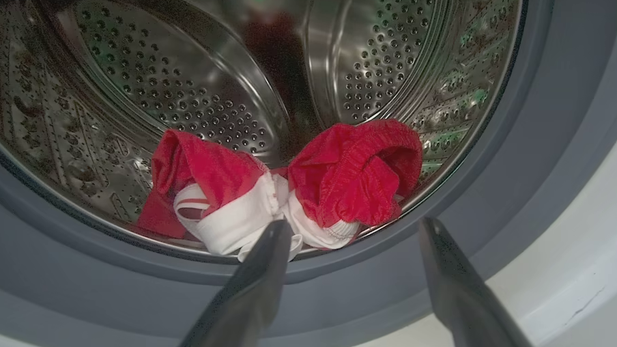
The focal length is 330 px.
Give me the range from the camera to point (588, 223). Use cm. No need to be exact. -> Roughly 18 centimeters.
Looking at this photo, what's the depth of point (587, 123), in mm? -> Roughly 163 millimeters.
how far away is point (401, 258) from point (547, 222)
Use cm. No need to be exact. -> Roughly 10 centimeters.
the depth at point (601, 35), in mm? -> Roughly 153 millimeters.
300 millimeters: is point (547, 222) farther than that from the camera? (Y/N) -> N.
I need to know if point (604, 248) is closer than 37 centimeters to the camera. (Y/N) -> Y.
